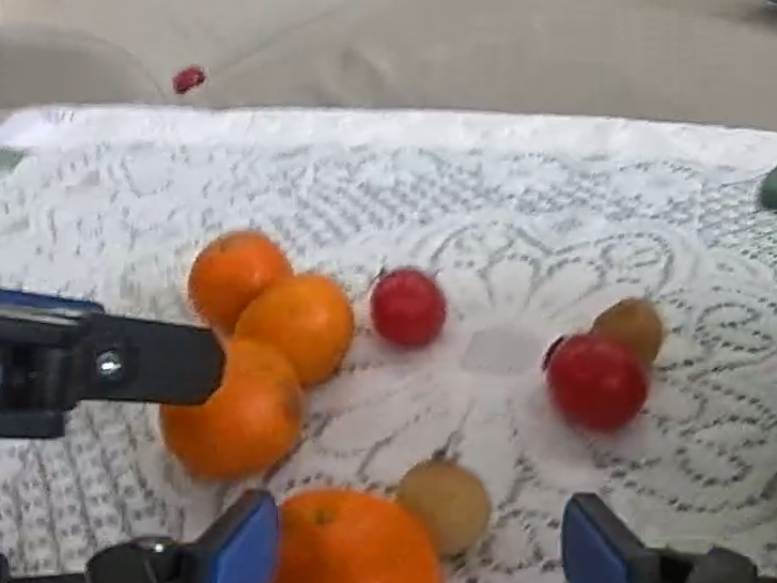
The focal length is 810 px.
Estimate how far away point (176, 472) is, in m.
0.259
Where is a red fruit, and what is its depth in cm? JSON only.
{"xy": [595, 382], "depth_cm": 24.6}
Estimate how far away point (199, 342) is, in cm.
18.4
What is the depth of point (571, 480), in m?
0.239
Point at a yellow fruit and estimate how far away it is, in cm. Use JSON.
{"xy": [441, 493], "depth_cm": 21.1}
